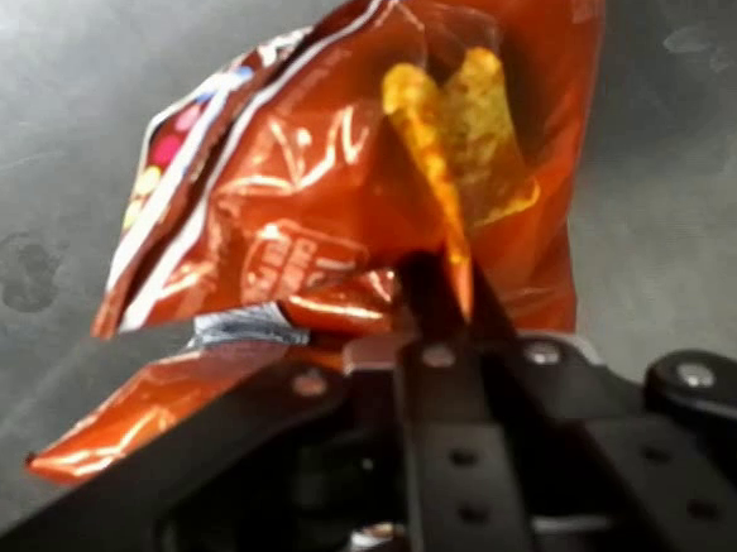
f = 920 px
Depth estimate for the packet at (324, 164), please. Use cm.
about 14.0 centimeters
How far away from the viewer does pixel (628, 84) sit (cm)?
about 26.2 centimeters
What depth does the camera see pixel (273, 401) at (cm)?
about 11.6 centimeters
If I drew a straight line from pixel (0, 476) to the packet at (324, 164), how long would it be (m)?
about 0.197 meters
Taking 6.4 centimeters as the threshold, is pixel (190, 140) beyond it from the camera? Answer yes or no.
yes
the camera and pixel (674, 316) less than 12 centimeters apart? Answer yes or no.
no
